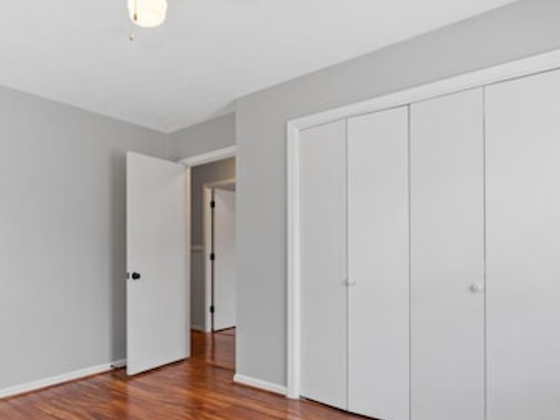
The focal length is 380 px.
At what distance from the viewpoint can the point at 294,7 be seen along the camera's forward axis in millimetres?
2231

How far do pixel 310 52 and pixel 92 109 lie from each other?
199 centimetres

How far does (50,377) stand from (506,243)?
3323 millimetres

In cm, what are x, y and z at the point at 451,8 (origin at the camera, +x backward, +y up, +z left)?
(-246, 107, -87)

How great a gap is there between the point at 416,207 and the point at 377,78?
2.91ft

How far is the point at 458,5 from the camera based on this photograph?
244cm

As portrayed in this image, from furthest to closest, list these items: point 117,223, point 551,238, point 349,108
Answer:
1. point 117,223
2. point 349,108
3. point 551,238

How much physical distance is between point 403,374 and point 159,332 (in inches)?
84.4

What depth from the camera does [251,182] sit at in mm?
3244

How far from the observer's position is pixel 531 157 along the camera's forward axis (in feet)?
7.76

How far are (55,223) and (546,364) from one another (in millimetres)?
3389

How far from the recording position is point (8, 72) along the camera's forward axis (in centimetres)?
253

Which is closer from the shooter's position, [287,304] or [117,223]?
[287,304]

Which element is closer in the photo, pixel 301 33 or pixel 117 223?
pixel 301 33

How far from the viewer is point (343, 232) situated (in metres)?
2.85

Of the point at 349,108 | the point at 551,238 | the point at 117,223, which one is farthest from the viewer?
the point at 117,223

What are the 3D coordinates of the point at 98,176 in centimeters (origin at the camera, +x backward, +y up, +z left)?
(-338, 32, 172)

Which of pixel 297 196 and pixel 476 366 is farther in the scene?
pixel 297 196

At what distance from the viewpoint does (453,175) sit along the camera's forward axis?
8.34 feet

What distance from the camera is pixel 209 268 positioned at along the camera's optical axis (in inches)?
209

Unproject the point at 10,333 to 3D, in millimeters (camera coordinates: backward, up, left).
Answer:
(-2545, -960, 2103)

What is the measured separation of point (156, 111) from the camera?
3538 millimetres

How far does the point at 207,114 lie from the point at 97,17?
5.59 feet
